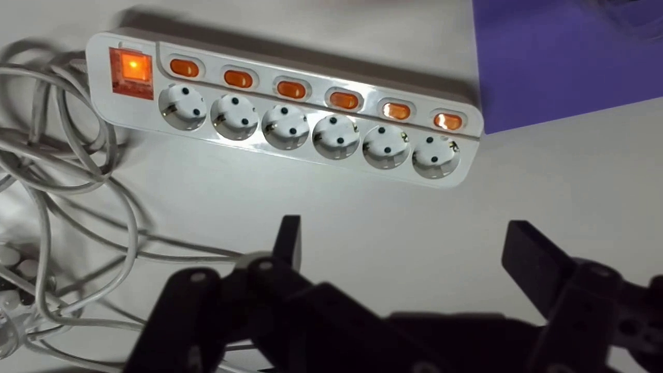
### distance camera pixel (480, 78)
31.9 cm

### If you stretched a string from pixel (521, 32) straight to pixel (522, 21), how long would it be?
0.8 cm

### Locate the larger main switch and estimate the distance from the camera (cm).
(132, 71), 29.4 cm

